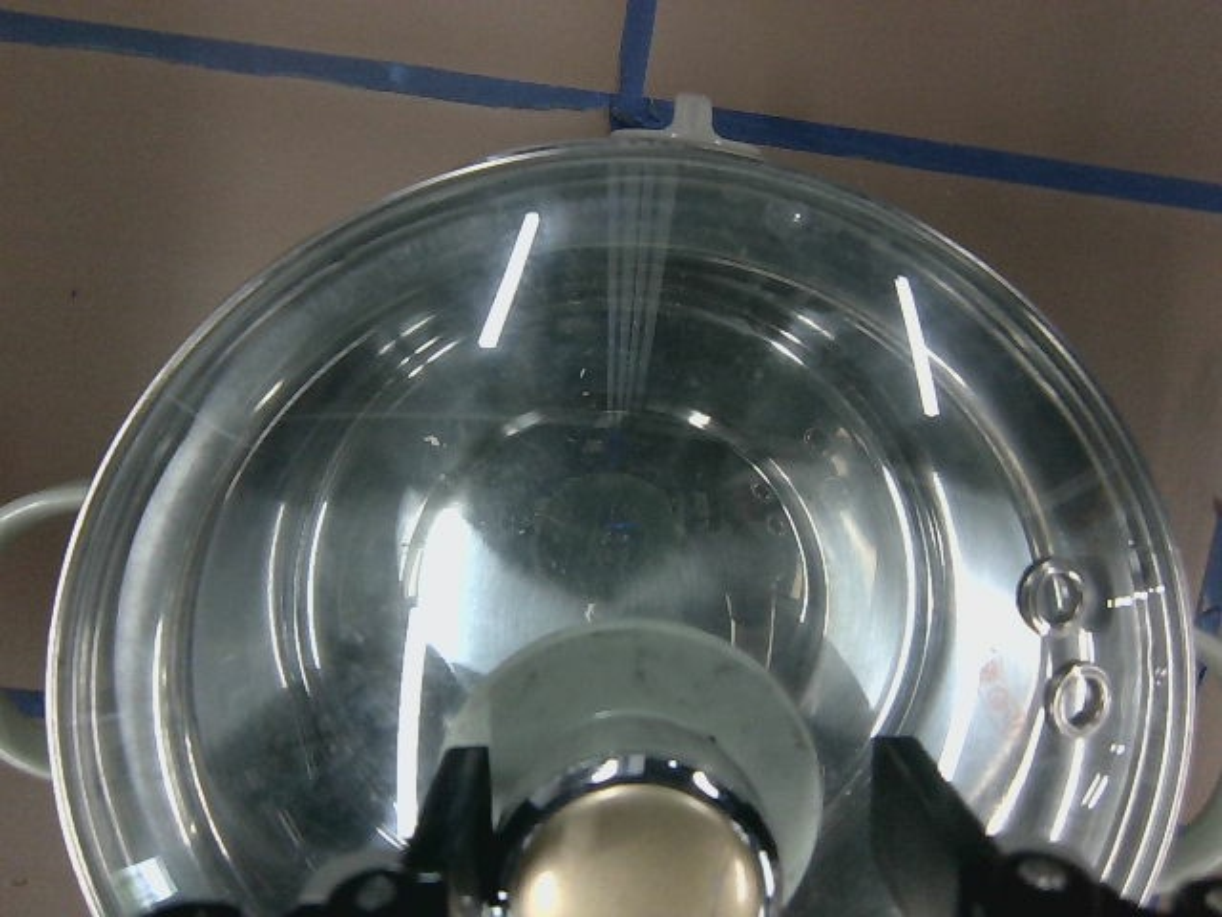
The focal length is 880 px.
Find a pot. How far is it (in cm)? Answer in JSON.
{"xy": [621, 386], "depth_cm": 23.2}
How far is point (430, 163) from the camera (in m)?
0.302
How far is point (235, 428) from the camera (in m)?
0.189
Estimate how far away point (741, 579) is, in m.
0.262
